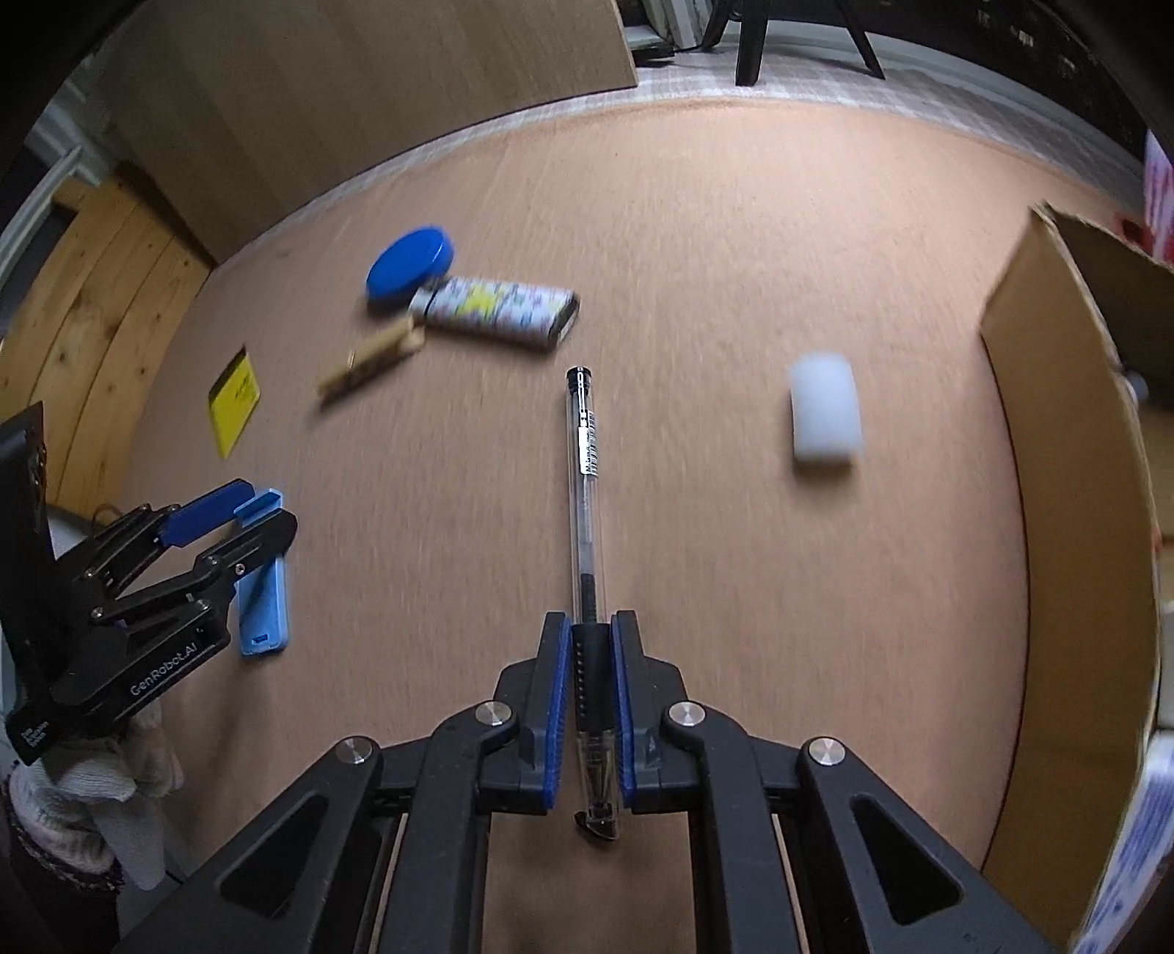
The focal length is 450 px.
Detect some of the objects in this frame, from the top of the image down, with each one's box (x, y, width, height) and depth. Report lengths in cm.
- blue round lid: [366, 226, 88, 76], 19.0 cm
- patterned lighter: [409, 277, 171, 74], 15.6 cm
- wooden clothespin: [318, 316, 107, 85], 17.7 cm
- yellow black card: [208, 347, 52, 112], 23.5 cm
- white cylinder: [790, 353, 74, 111], 11.6 cm

